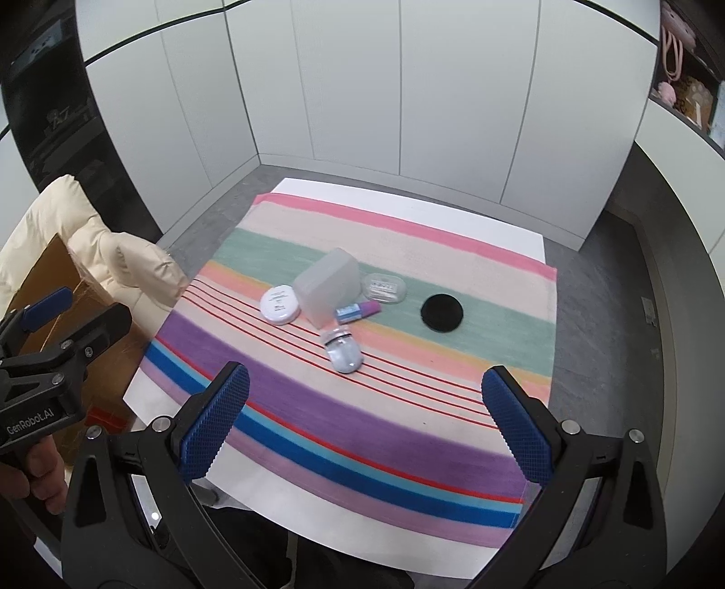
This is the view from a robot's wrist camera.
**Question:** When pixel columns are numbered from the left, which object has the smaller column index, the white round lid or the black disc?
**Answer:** The white round lid

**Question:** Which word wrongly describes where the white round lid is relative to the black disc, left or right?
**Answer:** Right

